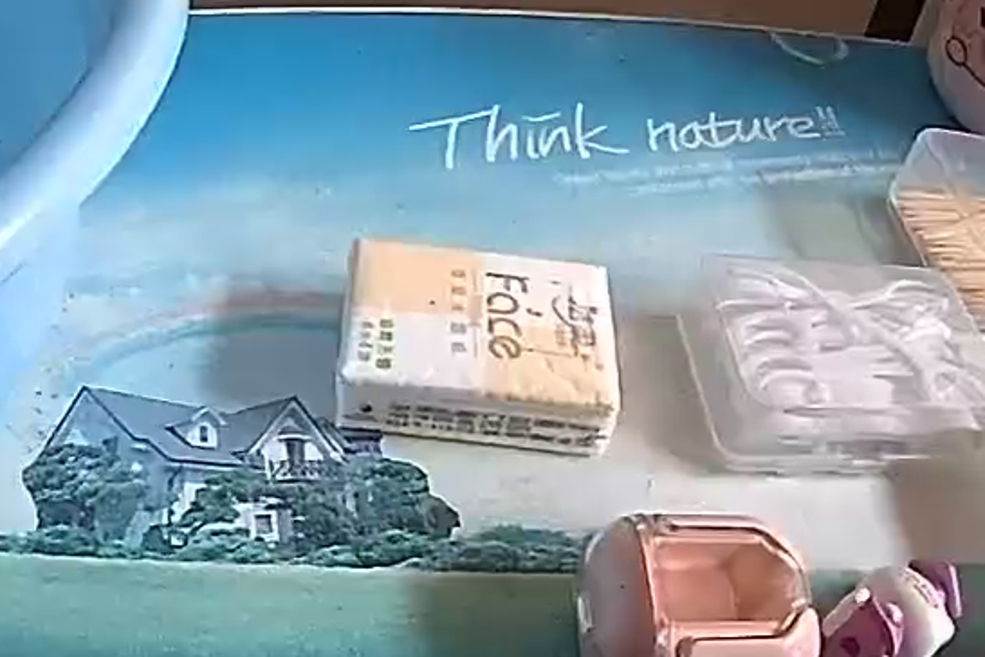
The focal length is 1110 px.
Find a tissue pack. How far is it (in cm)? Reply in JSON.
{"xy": [482, 347], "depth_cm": 24.4}
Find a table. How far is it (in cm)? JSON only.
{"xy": [166, 172], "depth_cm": 31.6}
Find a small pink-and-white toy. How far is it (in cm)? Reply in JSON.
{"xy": [888, 618], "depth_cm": 20.5}
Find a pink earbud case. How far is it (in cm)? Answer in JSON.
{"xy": [699, 614], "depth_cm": 19.8}
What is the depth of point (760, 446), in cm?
24.6
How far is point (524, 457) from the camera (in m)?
0.253
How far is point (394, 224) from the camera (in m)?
0.305
